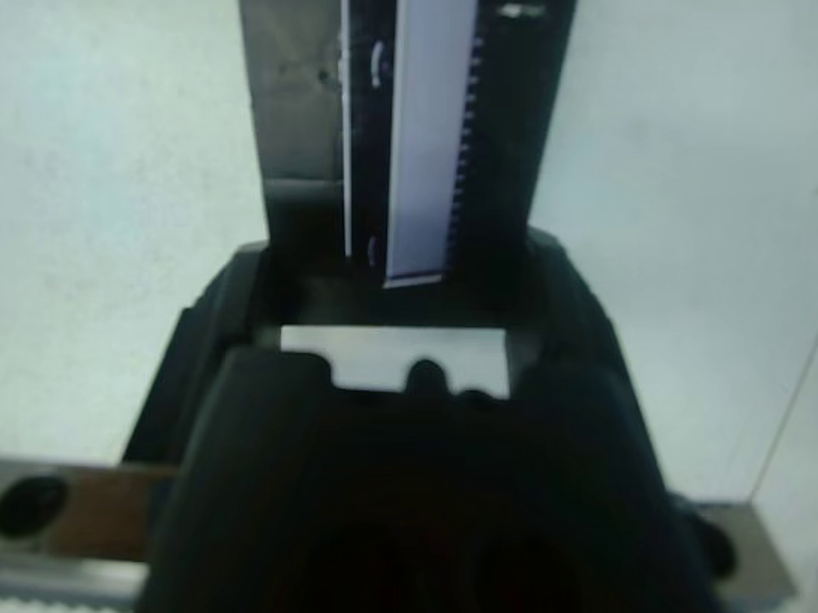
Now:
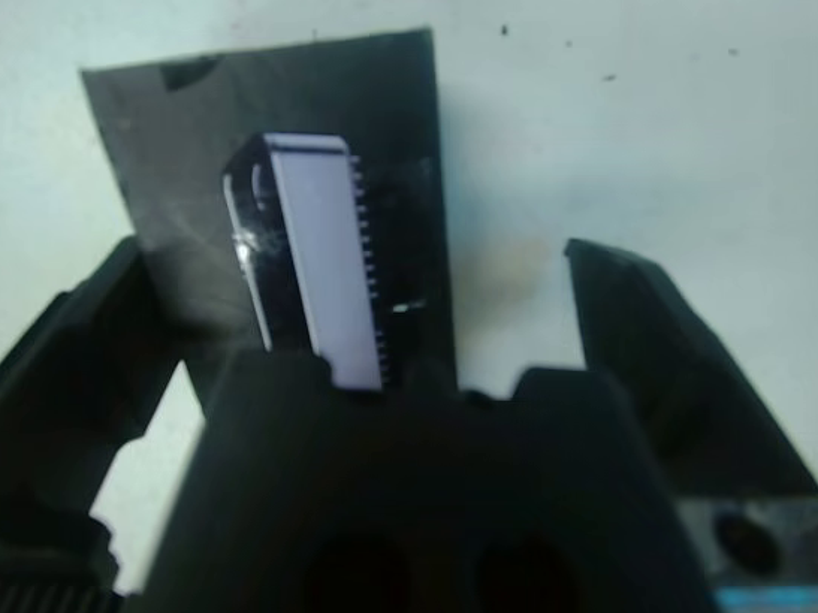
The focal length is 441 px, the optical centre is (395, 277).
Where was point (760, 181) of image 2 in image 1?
[787, 7]
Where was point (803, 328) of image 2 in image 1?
[800, 164]
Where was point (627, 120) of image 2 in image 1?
out of view
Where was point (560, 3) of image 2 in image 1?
out of view
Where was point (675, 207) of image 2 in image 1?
[722, 0]
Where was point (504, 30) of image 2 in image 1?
out of view
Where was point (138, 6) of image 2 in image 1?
out of view
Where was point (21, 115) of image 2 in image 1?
out of view
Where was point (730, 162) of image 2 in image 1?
out of view
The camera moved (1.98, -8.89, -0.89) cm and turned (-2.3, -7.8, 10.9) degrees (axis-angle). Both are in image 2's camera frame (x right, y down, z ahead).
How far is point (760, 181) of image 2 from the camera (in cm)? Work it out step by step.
Same point in image 1: (787, 7)
Lens distortion: too large to triangulate
Depth: about 12.5 cm
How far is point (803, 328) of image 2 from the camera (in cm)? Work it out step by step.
Same point in image 1: (800, 164)
Lens distortion: small
Without the rotation = (800, 164) rotated by (2.3, 7.8, -10.9) degrees = (898, 32)
Shift in y = 32 - 328 = -296 px
Pixels from centre = 32 - 277 = -245 px
Depth = (focal length * move down - pixels from centre * move ahead) / shift = (441 * (-8.89) - (-245) * (-0.89)) / (-296) = (-3920.49 - 218.05) / (-296) = -4138.54 / (-296) = 14.0 cm
